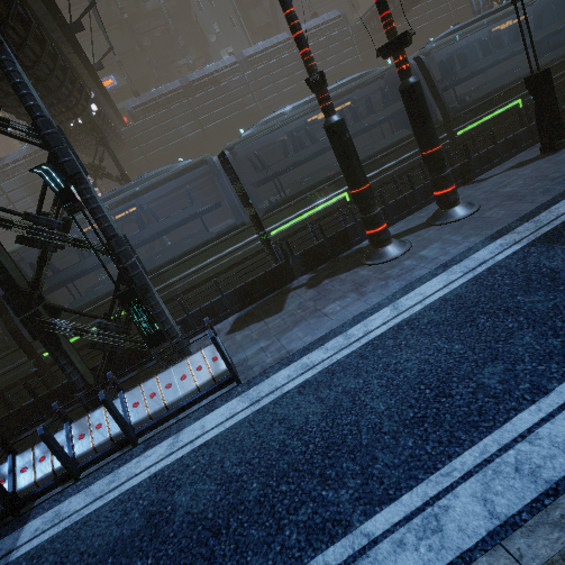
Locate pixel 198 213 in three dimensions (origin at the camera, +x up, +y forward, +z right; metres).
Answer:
(2.48, 12.61, -3.03)

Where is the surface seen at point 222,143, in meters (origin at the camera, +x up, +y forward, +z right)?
(13.72, 34.32, -5.88)

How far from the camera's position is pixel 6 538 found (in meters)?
6.31

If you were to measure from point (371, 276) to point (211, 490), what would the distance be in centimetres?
609

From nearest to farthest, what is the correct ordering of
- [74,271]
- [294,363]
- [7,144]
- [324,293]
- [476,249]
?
[294,363] < [476,249] < [324,293] < [74,271] < [7,144]

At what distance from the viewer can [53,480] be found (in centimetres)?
699

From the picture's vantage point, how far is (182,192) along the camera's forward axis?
3397 cm

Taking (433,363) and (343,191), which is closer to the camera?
(433,363)

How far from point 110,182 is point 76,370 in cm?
2786

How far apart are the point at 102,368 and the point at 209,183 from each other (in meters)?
27.6

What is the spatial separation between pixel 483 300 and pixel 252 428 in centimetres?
453

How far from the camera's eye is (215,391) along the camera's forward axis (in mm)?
7491

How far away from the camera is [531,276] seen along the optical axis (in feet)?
21.1

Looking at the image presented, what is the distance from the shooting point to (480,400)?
4.66 m

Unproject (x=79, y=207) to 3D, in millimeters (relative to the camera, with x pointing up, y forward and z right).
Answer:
(1761, 8054, -4716)

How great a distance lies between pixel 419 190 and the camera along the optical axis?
12311mm

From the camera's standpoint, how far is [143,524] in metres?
5.25

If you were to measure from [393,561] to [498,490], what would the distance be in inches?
47.7

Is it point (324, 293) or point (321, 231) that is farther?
point (321, 231)

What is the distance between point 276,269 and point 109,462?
6.68 meters

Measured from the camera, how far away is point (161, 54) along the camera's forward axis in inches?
1646

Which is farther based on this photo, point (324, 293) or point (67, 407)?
point (67, 407)

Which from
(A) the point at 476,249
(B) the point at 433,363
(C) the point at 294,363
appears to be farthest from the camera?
(A) the point at 476,249
